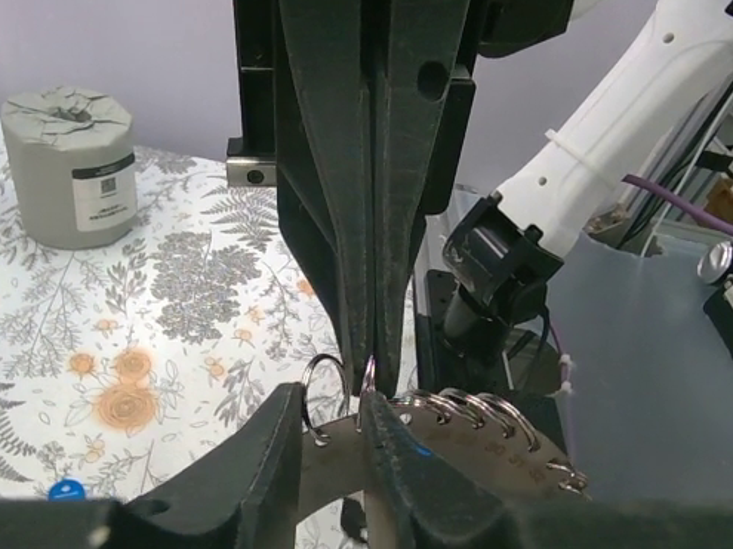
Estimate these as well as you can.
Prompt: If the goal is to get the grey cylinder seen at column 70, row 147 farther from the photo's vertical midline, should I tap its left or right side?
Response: Right

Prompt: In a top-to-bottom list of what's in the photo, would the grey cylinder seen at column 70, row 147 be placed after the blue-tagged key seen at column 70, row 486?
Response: No

